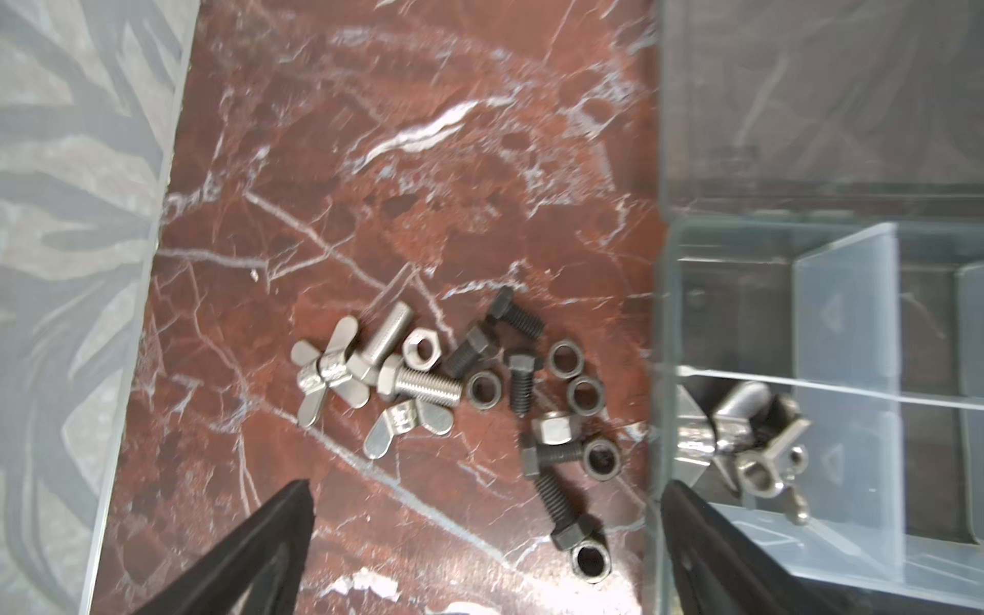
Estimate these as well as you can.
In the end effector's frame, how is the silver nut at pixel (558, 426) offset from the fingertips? Right: 3.8 cm; down: 4.8 cm; forward: 7.6 cm
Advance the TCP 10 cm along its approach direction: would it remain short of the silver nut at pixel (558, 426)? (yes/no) No
